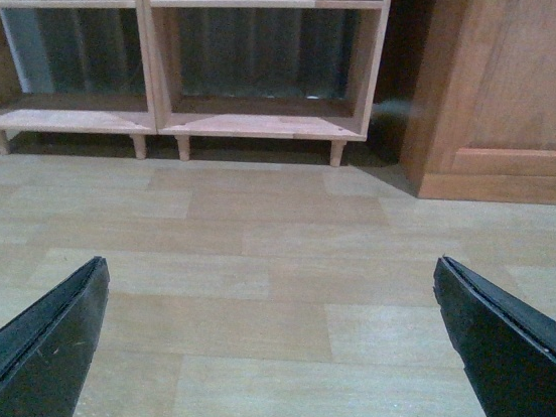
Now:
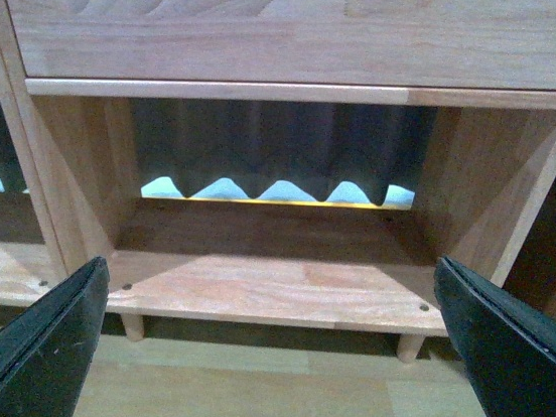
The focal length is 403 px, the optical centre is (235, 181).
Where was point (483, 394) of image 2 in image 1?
on the gripper
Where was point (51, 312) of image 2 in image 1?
on the gripper
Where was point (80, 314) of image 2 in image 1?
on the gripper
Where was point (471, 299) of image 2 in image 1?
on the gripper
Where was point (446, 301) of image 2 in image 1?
on the gripper
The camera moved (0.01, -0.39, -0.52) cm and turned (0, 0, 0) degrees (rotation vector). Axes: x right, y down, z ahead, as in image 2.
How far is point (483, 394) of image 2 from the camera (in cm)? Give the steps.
Same point in image 1: it moves with the camera, so can't triangulate
Depth by eye ≈ 8.4 cm
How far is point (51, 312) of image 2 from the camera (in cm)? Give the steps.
Same point in image 1: it moves with the camera, so can't triangulate
Depth by eye ≈ 7.8 cm
